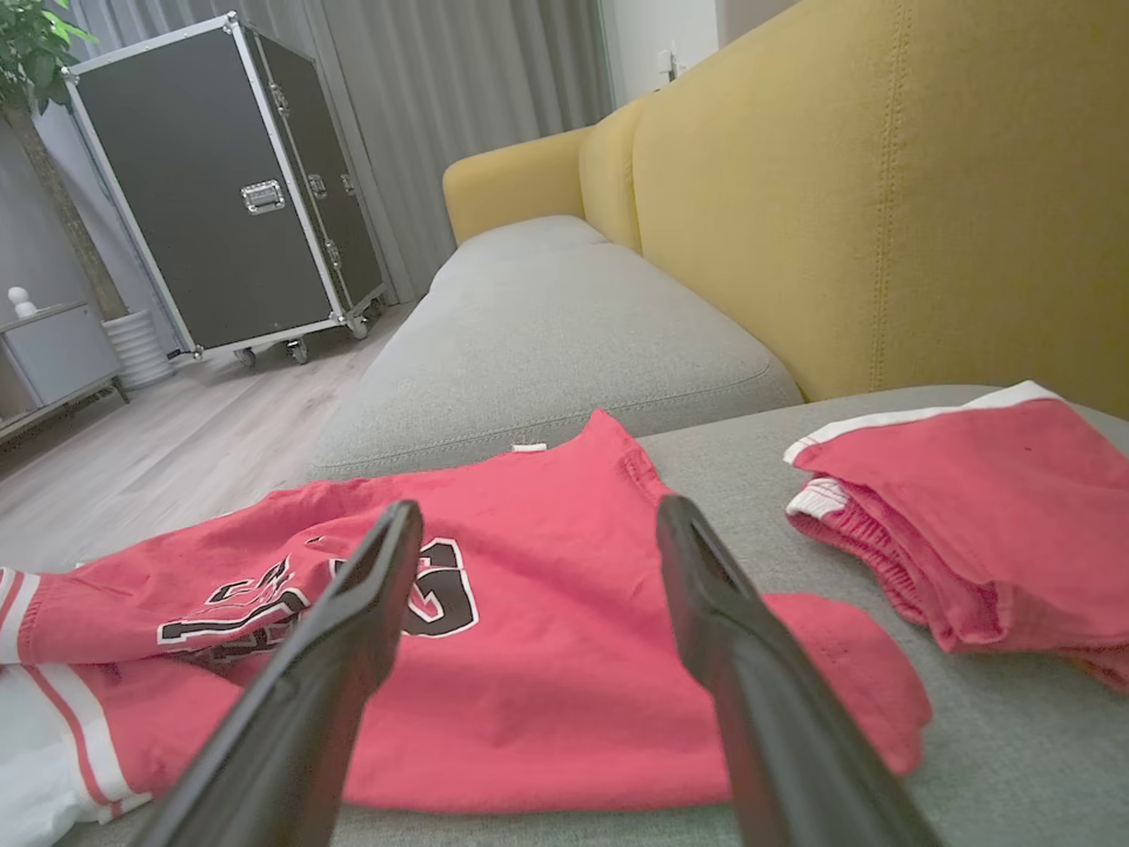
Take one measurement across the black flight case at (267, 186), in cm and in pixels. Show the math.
True span: about 104.8 cm
Edge pixels: (132, 233), (344, 160)
Span in the image = sqrt((344 - 132)^2 + (233 - 160)^2) = 224 px
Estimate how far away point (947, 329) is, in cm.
50.4
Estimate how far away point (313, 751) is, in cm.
6.5
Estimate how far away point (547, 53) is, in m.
3.085
